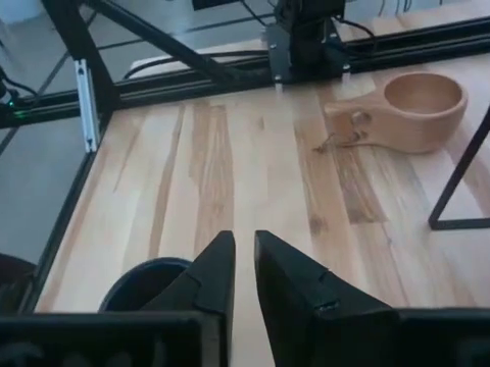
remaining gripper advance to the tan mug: 28.2 centimeters
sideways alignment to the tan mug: right: 20.9 centimeters
